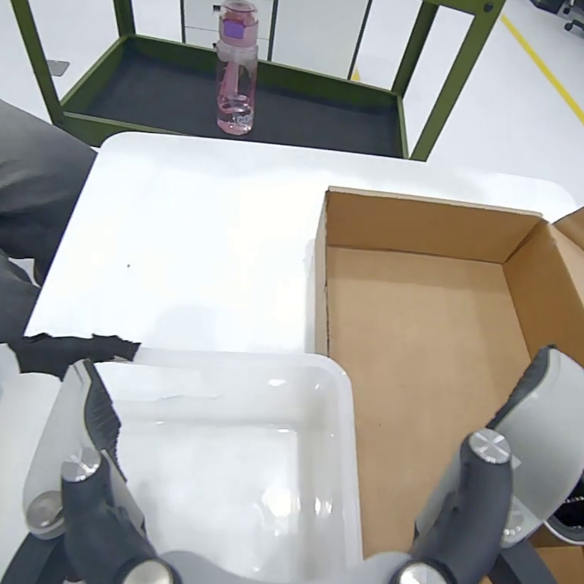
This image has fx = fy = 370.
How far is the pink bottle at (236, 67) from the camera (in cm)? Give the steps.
Actual size ≈ 7.3 cm
Endpoints: (217, 67), (257, 67)
Size in pixels = 257 − 217 = 40 px
Depth = focal length × actual size / size in pixels = 370 × 7.3 / 40 = 67.5 cm
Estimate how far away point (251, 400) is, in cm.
25.3
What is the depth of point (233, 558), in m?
0.241
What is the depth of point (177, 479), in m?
0.261
